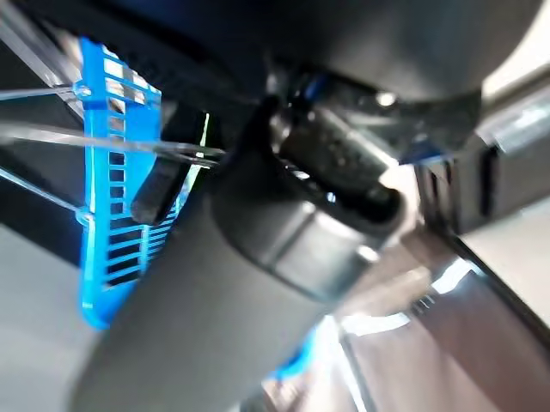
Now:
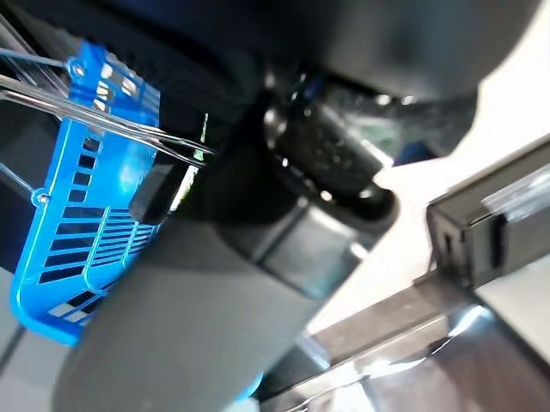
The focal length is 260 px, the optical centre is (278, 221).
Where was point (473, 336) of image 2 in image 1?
[456, 289]
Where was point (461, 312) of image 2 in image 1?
[445, 263]
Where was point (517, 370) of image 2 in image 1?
[501, 323]
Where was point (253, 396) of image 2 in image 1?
hidden
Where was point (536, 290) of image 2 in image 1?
[527, 237]
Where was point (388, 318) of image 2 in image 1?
[368, 271]
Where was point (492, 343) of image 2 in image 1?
[476, 296]
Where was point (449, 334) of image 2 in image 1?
[432, 288]
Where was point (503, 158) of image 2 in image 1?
[501, 85]
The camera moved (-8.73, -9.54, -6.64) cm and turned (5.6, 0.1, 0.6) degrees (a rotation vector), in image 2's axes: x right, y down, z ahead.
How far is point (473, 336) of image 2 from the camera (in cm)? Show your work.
Same point in image 1: (456, 289)
Lens distortion: small
Corrected for the turn = (456, 289) rotated by (-5.6, -0.1, -0.6) degrees = (462, 315)
Shift in y = 315 - 336 = -21 px
Pixels from centre = 315 - 221 = 94 px
Depth = (focal length * move down - pixels from centre * move ahead) / shift = (260 * (-9.54) - 94 * (-6.64)) / (-21) = (-2480.4 - (-624.16)) / (-21) = -1856.24 / (-21) = 88.4 cm
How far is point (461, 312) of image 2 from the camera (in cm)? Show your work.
Same point in image 1: (445, 263)
Lens distortion: small
Corrected for the turn = (445, 263) rotated by (-5.6, -0.1, -0.6) degrees = (448, 288)
Shift in y = 288 - 312 = -24 px
Pixels from centre = 288 - 221 = 67 px
Depth = (focal length * move down - pixels from centre * move ahead) / shift = (260 * (-9.54) - 67 * (-6.64)) / (-24) = (-2480.4 - (-444.88)) / (-24) = -2035.52 / (-24) = 84.8 cm
